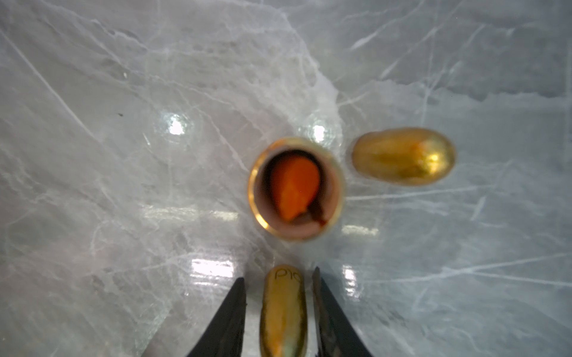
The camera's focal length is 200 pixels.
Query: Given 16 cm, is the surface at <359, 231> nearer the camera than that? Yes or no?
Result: yes
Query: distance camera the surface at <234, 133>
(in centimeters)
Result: 9.2 cm
